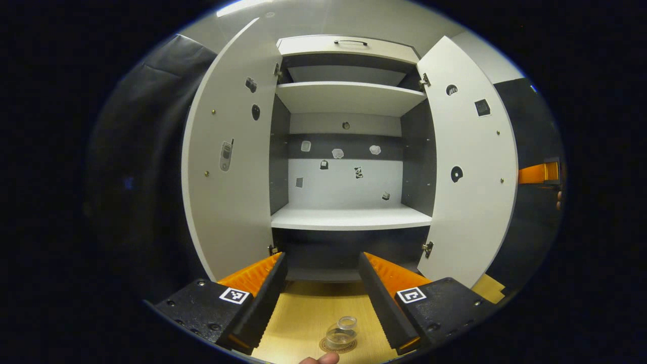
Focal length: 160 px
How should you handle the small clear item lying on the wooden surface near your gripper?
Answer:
Grip it gently
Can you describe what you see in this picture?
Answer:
An open white cabinet with stickers on its doors and back panel stands ahead of two orange and black gripper fingers, with a clear item on the wooden surface below and a fingertip at the bottom edge.
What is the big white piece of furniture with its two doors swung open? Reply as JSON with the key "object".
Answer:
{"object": "cabinet"}
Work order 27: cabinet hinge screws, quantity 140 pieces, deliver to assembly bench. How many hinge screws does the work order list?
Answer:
140 pieces
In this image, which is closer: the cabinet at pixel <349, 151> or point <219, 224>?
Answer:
Point <219, 224>.
